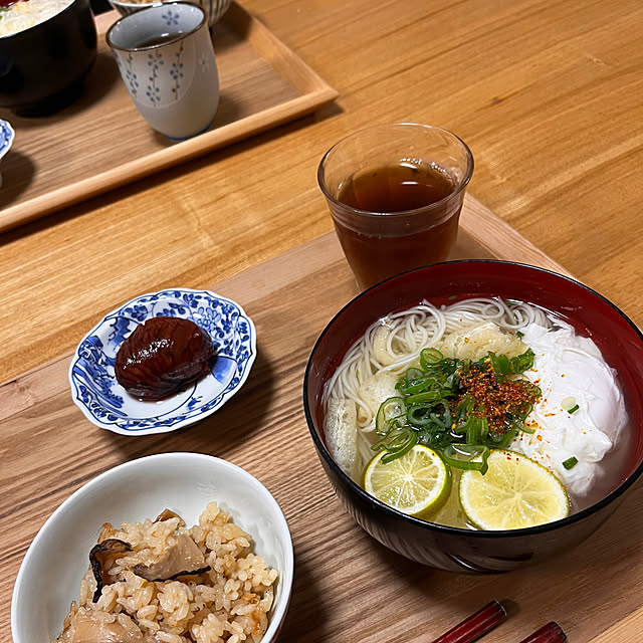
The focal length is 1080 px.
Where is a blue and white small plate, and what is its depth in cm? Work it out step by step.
Position in the image: (184, 403)
Edges: (73, 399), (252, 327)
Size in pixels = √((252 - 73)² + (399 - 327)²) = 193 px
True size ≈ 9.7 cm
Distance from the camera = focal length · true size / size in pixels = 1080 · 9.7 / 193 = 54.3 cm
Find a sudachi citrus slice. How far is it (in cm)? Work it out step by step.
Position in the image: (512, 493)
Edges: (459, 490), (568, 497)
Size in pixels = √((568 - 459)² + (497 - 490)²) = 109 px
True size ≈ 4.4 cm
Distance from the camera = focal length · true size / size in pixels = 1080 · 4.4 / 109 = 43.6 cm
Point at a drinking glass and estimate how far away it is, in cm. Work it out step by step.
Position in the image: (396, 197)
Edges: (358, 285), (426, 125)
Size in pixels = √((426 - 358)² + (285 - 125)²) = 174 px
True size ≈ 9.1 cm
Distance from the camera = focal length · true size / size in pixels = 1080 · 9.1 / 174 = 56.5 cm
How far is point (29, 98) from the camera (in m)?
0.727
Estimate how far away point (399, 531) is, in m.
0.419
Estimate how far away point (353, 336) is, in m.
0.499
